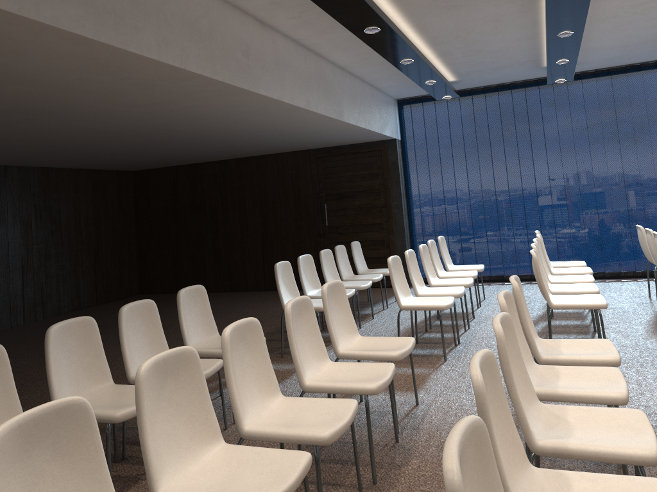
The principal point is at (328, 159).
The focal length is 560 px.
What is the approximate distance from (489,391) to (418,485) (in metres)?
1.26

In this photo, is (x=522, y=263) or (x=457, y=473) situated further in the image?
(x=522, y=263)

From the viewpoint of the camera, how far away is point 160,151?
850 centimetres

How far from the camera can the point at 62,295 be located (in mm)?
9384

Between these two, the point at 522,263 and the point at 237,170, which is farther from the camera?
the point at 237,170

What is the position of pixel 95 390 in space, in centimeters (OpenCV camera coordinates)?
(-134, 133, 324)

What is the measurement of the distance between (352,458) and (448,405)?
3.16 feet

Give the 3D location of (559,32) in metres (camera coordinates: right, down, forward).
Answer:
(2.25, -1.23, 5.49)

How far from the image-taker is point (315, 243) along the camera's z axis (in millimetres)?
9801

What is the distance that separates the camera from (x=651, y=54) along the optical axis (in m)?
7.78

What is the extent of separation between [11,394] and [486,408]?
7.71 ft

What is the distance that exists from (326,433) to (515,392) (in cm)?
80

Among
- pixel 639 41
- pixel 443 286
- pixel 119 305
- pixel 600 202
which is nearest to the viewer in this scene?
pixel 443 286

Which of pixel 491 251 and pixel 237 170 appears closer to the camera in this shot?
pixel 491 251

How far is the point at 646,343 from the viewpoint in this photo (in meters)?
4.94

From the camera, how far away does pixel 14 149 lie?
7073 mm

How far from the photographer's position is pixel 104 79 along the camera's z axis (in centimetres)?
402

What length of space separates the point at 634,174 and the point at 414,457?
670 cm

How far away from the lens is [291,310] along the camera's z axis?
3.19 metres

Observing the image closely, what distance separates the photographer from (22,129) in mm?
5746

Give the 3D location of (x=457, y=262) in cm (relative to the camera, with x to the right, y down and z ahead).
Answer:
(210, 169, 914)

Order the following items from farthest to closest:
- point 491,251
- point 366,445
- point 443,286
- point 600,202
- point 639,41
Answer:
point 491,251 > point 600,202 > point 639,41 > point 443,286 > point 366,445

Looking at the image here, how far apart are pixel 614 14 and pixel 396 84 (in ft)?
10.7
